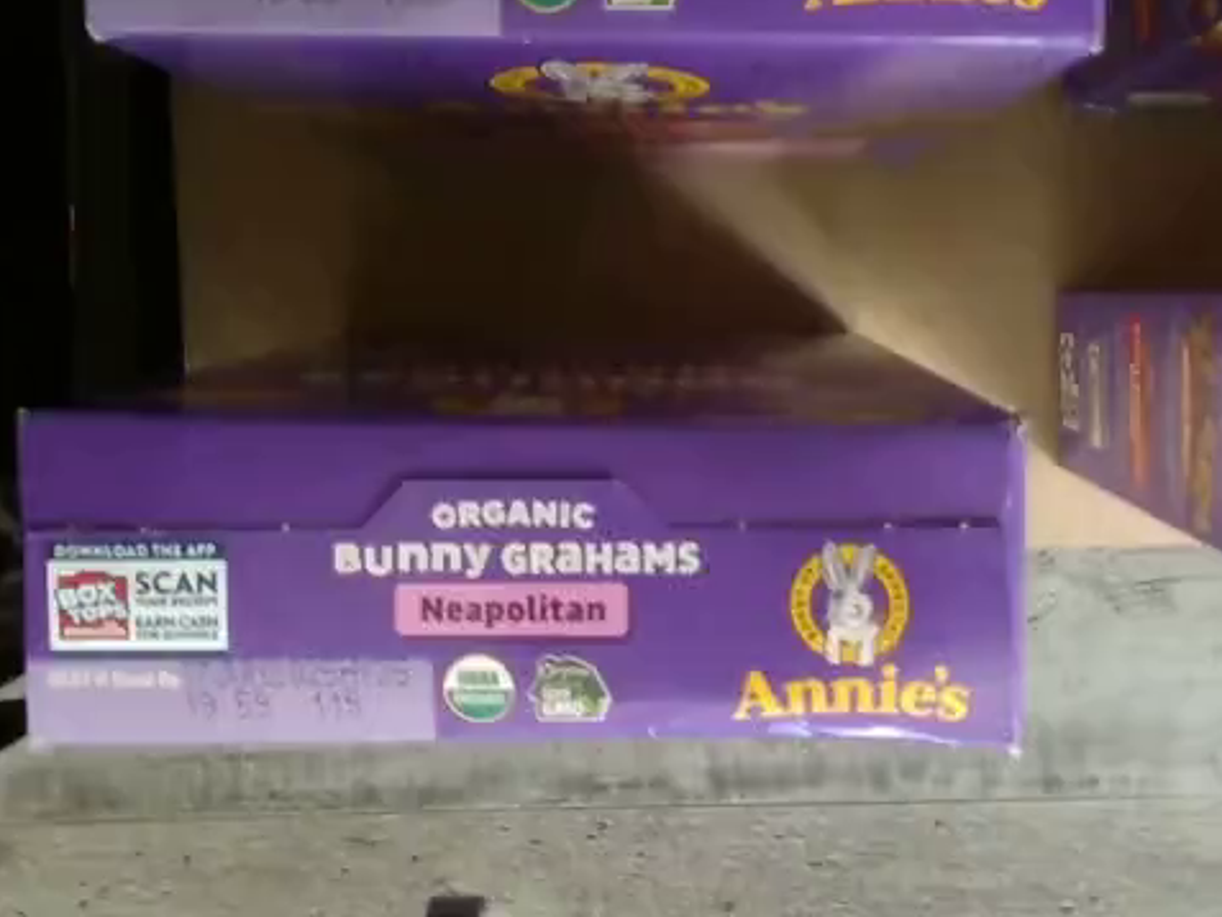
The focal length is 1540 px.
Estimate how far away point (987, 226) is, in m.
0.40
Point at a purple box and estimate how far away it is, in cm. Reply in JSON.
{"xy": [767, 544], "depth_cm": 20.5}
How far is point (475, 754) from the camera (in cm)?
48.6
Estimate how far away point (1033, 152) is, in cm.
39.9
